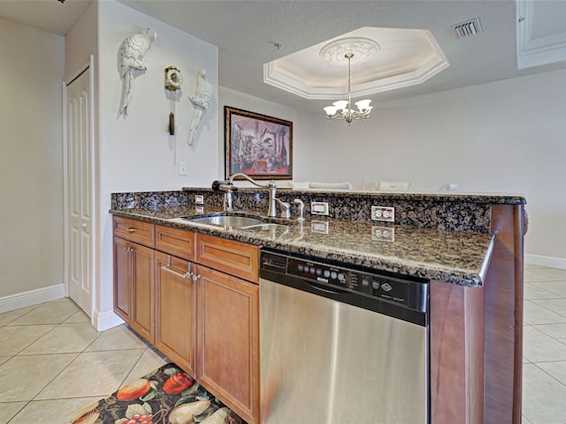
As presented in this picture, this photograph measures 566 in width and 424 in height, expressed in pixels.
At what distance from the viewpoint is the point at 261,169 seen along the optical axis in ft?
15.6

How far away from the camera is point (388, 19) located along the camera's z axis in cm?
237

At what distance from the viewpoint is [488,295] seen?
1156mm

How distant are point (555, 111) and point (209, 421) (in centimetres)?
498

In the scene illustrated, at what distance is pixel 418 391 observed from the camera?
0.74 m

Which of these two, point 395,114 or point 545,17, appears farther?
point 395,114

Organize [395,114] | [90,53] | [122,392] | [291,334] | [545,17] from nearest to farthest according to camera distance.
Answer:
[291,334] → [122,392] → [90,53] → [545,17] → [395,114]

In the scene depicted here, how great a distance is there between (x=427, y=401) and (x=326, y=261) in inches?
17.9

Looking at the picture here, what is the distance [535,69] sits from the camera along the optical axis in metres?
3.53

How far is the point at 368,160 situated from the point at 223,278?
4514 mm

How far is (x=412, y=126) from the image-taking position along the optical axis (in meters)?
4.71

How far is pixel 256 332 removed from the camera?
117 cm

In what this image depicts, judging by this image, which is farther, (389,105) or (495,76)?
(389,105)

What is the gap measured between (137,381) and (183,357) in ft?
1.14

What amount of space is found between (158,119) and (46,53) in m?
1.31

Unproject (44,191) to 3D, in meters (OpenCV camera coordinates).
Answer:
(-2.23, -0.19, 2.76)

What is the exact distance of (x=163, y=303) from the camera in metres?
1.72

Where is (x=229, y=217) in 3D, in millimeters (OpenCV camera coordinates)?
(-389, 40, 2134)

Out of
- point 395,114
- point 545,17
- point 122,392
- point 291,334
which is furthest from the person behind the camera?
point 395,114

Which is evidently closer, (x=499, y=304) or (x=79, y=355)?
(x=499, y=304)

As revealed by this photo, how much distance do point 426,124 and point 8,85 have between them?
5.08 metres

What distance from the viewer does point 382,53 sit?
361 cm

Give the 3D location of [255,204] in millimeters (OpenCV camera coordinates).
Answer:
(-202, -55, 2151)
